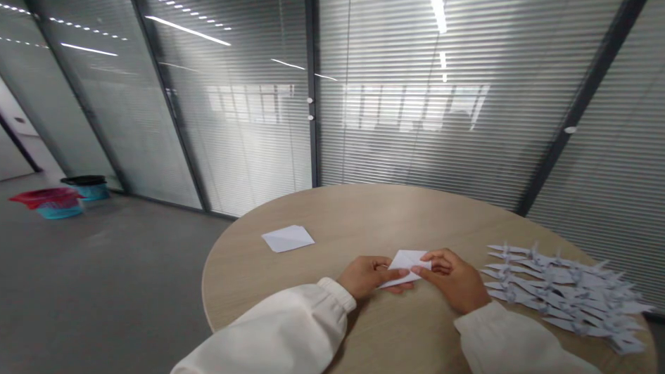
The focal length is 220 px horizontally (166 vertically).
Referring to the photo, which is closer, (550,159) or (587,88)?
(587,88)

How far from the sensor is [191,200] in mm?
2383

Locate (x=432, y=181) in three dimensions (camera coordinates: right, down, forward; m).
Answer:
(0.539, -0.042, 1.164)

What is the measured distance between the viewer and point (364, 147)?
1226 millimetres

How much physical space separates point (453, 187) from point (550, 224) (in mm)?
478

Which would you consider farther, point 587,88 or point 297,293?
point 587,88

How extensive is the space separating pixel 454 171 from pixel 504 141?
0.28 m

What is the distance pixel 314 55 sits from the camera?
1.10m

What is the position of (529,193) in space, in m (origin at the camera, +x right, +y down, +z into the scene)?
(0.930, 0.042, 0.973)

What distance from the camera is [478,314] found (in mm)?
248

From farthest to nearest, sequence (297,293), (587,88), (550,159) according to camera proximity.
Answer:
(550,159) > (587,88) > (297,293)

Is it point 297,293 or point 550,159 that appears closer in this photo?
point 297,293

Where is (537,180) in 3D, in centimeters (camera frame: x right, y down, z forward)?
(92.3, -3.8, 92.8)

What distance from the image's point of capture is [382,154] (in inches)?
47.14

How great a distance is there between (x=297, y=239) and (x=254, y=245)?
0.299 ft

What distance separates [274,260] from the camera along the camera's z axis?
1.471 feet

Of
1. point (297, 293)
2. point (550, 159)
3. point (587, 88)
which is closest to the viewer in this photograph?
point (297, 293)

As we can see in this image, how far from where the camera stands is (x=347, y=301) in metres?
0.29

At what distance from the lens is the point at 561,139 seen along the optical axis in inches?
32.43

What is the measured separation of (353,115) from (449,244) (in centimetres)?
813.3

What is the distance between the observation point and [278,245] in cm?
49.5

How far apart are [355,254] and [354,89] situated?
8.06m

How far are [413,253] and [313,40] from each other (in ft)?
4.14
